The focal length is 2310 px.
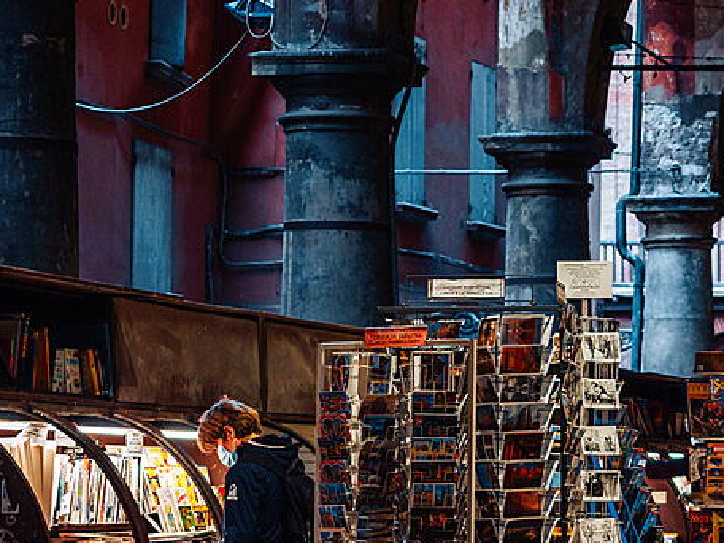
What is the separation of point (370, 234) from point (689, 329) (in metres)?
7.27

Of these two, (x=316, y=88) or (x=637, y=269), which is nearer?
(x=316, y=88)

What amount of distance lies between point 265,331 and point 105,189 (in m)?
8.29

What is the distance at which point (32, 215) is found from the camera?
9.84m

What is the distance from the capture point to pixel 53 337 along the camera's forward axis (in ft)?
31.8

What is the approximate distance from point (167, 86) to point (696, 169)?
4647 millimetres

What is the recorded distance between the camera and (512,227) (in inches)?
672

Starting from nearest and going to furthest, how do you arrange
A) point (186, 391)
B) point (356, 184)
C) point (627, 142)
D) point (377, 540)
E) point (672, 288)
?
point (377, 540) < point (186, 391) < point (356, 184) < point (672, 288) < point (627, 142)

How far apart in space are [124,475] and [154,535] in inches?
10.7

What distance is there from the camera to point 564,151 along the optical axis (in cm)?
1697

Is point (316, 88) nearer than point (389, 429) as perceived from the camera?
No

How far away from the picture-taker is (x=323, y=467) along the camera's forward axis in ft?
28.8

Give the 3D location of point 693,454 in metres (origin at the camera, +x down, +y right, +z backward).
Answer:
(0.86, 1.55, -10.76)

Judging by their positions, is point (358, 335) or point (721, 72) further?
point (721, 72)

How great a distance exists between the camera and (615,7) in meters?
17.3

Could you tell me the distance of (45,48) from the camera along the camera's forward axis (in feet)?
32.5

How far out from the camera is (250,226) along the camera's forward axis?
21.8 metres

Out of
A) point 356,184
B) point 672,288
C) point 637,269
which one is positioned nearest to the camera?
point 356,184

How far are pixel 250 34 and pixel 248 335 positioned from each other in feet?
31.3

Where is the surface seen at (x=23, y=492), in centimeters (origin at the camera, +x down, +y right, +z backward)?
(76, -116, -800)

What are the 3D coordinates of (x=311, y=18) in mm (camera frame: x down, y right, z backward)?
(-1454, -285, -13361)

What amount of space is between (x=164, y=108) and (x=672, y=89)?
176 inches

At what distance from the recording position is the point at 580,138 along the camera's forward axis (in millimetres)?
16999
